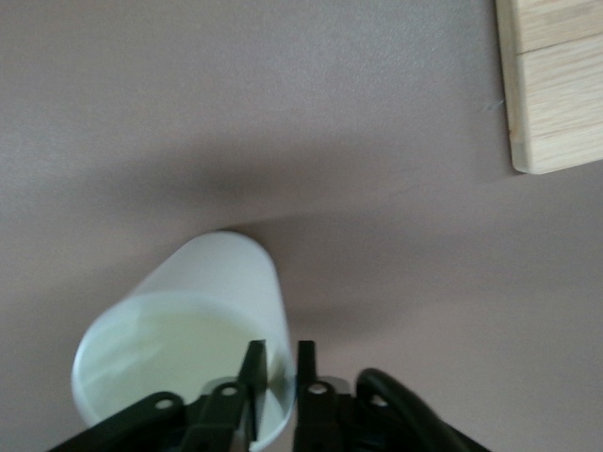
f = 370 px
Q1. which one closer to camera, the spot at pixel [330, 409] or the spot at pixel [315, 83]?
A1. the spot at pixel [330, 409]

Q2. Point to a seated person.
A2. no seated person visible

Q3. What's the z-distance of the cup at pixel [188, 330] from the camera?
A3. 16.7 cm

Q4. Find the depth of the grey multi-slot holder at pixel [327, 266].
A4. no grey multi-slot holder visible

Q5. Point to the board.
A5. [556, 85]

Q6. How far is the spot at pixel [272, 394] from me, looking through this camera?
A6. 13.4 cm

